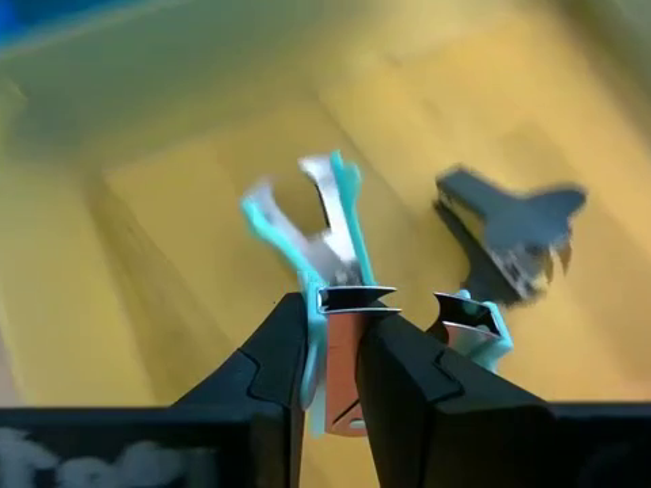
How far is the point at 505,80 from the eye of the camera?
0.206 m

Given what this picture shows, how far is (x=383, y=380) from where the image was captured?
0.085 metres

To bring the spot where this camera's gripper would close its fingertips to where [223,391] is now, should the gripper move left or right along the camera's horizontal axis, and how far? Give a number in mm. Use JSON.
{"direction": "left", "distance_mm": 17}

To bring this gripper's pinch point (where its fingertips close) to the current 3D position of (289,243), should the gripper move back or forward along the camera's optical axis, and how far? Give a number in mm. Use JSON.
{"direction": "forward", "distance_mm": 47}

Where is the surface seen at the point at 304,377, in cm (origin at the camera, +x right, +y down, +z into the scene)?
(-0.4, 2.4, 7.9)

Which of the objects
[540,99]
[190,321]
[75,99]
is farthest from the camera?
[540,99]

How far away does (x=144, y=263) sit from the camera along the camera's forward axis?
171mm

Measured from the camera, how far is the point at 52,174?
153 mm

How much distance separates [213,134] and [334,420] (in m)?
0.133

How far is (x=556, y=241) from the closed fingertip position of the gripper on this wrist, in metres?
0.073

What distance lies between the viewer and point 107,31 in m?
0.122

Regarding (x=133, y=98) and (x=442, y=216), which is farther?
(x=442, y=216)

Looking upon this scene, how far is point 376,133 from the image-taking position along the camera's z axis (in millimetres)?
194

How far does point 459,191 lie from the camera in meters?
0.165

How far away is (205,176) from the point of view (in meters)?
0.182

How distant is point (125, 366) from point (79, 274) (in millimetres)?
38

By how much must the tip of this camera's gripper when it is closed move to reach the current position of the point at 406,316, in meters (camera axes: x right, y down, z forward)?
(0.028, 0.010, 0.066)

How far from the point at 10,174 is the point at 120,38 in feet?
0.173

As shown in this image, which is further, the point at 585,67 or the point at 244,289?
the point at 585,67

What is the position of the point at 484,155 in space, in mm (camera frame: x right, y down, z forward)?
(68, -38, 196)

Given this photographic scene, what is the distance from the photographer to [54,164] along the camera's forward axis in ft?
0.510

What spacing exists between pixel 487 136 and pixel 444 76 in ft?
0.111

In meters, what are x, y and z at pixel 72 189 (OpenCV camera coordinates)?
(-0.100, -0.022, 0.168)

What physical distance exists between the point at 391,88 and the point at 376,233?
0.068m

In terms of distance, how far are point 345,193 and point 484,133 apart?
0.077m

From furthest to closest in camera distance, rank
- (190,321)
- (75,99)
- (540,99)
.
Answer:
(540,99) > (190,321) > (75,99)

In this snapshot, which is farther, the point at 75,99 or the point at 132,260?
the point at 132,260
